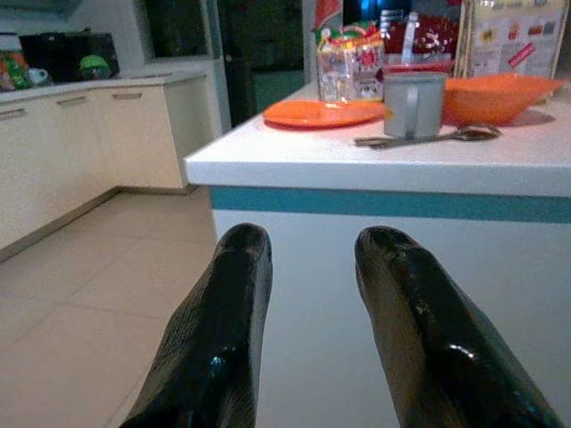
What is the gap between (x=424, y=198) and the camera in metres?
0.42

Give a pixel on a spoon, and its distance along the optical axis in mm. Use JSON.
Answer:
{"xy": [427, 137], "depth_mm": 465}

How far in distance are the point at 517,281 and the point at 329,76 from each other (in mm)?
539

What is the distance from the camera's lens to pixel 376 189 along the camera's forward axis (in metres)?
0.41

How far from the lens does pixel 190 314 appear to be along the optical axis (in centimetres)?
6.4

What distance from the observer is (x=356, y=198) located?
0.44 meters

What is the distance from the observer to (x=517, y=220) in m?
0.40

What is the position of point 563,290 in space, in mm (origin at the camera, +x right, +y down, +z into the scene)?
(326, 95, 417)

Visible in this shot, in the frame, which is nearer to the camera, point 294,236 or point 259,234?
point 259,234

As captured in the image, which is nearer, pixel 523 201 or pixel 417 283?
pixel 417 283

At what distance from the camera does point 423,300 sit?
0.07 metres

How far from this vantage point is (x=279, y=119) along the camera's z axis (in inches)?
24.21

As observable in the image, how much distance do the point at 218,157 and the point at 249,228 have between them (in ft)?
1.26

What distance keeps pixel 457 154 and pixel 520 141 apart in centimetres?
10.3

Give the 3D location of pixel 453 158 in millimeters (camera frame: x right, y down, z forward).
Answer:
(189, -57, 400)

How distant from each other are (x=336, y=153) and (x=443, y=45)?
43.1 cm

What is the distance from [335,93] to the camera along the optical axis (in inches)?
30.82

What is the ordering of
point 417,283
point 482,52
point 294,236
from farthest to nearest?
point 482,52
point 294,236
point 417,283
